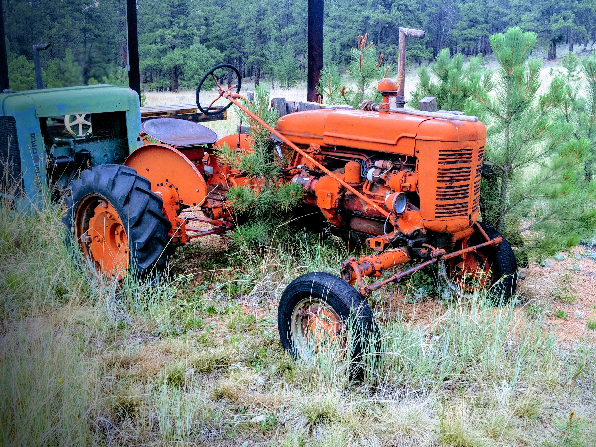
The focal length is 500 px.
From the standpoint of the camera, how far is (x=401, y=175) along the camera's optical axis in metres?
3.27

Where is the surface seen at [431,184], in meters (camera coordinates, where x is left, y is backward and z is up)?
(-0.83, -3.14, 0.25)

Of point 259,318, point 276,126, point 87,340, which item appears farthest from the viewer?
point 276,126

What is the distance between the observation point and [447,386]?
271 centimetres

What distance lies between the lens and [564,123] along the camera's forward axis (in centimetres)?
404

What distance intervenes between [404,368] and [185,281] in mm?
1986

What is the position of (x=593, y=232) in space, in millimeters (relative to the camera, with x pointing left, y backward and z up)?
(-2231, -3795, -69)

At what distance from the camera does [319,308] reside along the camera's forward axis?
2.72 m

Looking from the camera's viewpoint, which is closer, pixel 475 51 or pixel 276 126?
pixel 276 126

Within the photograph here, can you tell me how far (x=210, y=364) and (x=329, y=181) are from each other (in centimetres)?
154

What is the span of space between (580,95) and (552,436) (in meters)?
5.40

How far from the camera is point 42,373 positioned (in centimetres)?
221

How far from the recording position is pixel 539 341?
9.68 ft

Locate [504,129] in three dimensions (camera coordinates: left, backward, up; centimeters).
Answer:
(-161, -392, 73)

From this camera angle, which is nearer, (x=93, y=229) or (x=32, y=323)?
(x=32, y=323)

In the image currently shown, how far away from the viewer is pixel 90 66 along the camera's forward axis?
704 millimetres

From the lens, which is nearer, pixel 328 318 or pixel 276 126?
pixel 328 318

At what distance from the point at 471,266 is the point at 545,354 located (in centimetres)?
98

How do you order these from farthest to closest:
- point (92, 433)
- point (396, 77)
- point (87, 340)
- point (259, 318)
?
point (396, 77), point (259, 318), point (87, 340), point (92, 433)

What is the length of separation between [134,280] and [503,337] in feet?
8.03

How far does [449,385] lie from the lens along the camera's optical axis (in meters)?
2.73

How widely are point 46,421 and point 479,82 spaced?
4018mm

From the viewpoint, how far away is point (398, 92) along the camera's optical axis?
14.9 ft
